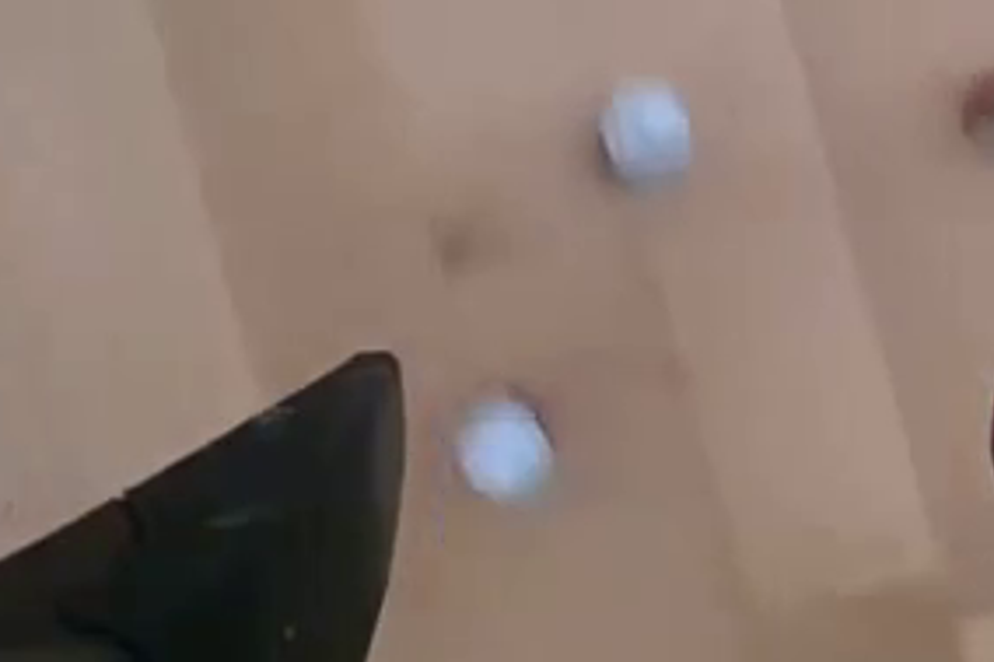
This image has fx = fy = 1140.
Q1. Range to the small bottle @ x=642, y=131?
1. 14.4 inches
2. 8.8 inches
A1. 2. 8.8 inches

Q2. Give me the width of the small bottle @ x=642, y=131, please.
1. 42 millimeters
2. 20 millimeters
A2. 2. 20 millimeters

